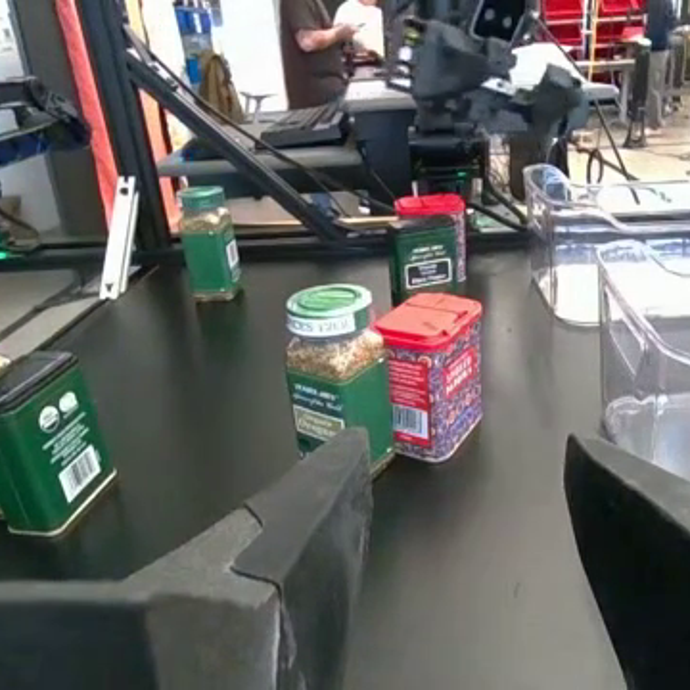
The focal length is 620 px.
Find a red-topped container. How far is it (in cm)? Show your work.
Pixel: (428, 328)
Edge pixels: (426, 294), (430, 460)
Span in pixels = √((430 - 426)² + (460 - 294)²) = 166 px
Actual span ≈ 10.3 cm
Distance from the camera = focal length × actual span / span in pixels = 620 × 10.3 / 166 = 38.5 cm
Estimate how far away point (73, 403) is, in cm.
34.7
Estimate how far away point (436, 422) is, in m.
0.367
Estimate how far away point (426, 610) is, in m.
0.284
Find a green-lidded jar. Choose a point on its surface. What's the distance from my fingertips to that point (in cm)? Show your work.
Where the fingertips would meet: pixel (470, 457), depth ≈ 10.9 cm
Green-lidded jar: pixel (334, 351), depth ≈ 32.0 cm
Ahead = object depth - fingertip depth = 32.0 - 10.9 = 21.1 cm
Right of the fingertips ≈ -5.0 cm
Down from the fingertips ≈ -1.9 cm
Straight-line distance = √(ahead² + right² + down²) = √(21.1² + (-5.0)² + (-1.9)²) = 21.8 cm
